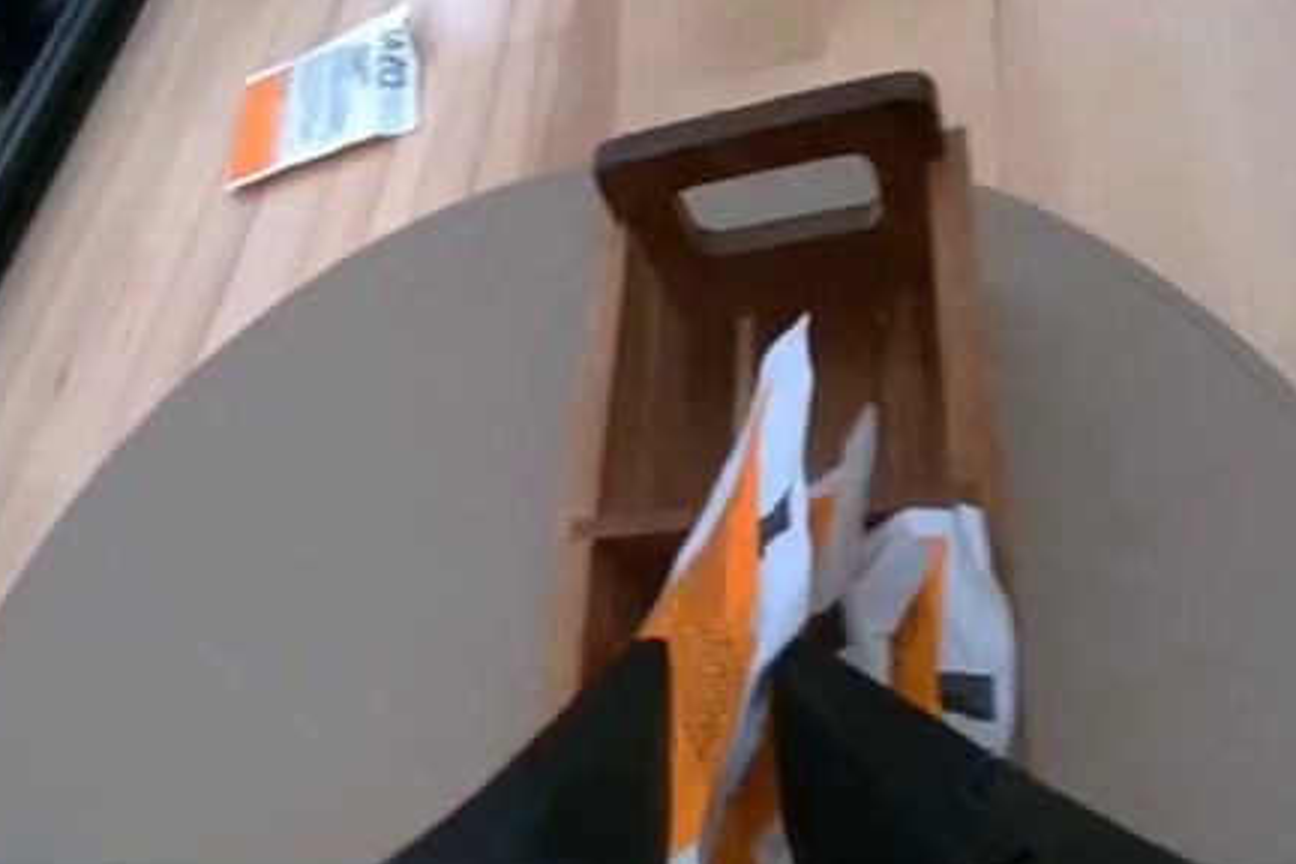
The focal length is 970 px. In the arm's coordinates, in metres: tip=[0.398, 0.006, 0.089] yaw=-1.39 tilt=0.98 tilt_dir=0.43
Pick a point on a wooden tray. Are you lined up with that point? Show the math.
Wooden tray: at (859, 265)
Going straight down, the gripper lands at: (733, 695)
Error right in the picture ≈ 0.019 m
Error up in the picture ≈ 0.122 m
Picture right, in the arm's axes = (cos(yaw), sin(yaw)) = (cos(-1.39), sin(-1.39)) = (0.180, -0.984)
Picture up, in the arm's axes = (-sin(yaw), cos(yaw)) = (0.984, 0.180)
Move = error right * picture right + error up * picture up = 0.019 * (0.180, -0.984) + 0.122 * (0.984, 0.180) = (0.123, 0.003) m
Target = tip + move = (0.398, 0.006) + (0.123, 0.003) = (0.521, 0.009) m
Distance to move = sqrt(0.123^2 + 0.003^2) = 0.123 m
Lined up (within 0.02 m)? 0.123 >= 0.02, so no
